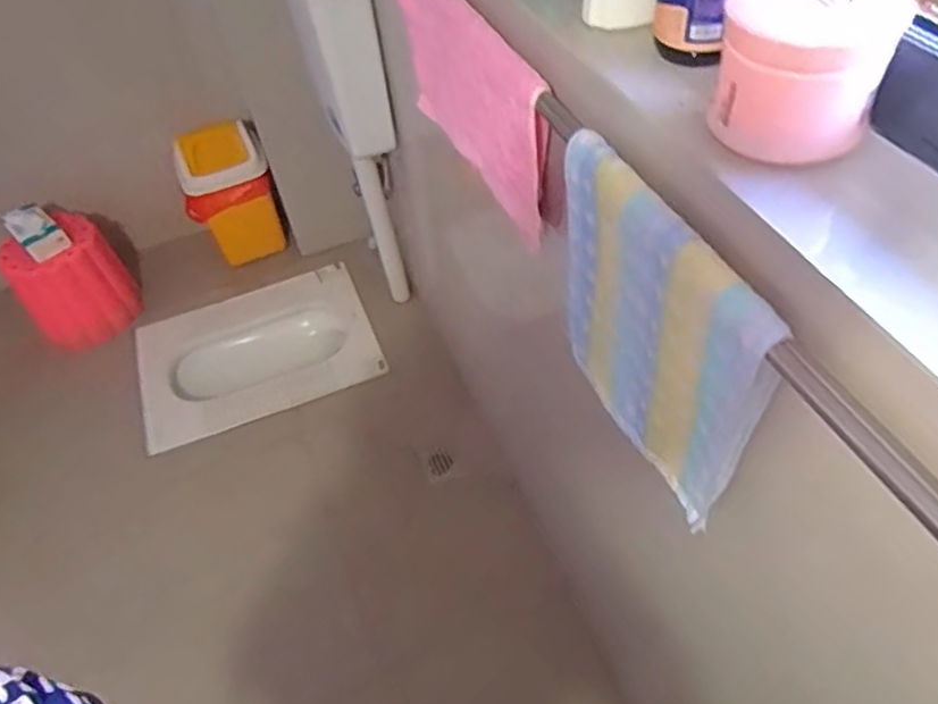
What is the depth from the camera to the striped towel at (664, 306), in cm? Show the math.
Edge pixels: (581, 130), (697, 531)
Actual size across the view ≈ 33.5 cm
Apparent size = √((697 - 581)² + (531 - 130)²) = 417 px
Focal length ≈ 700 px
Depth = focal length · actual size / apparent size = 700 · 33.5 / 417 = 56.2 cm
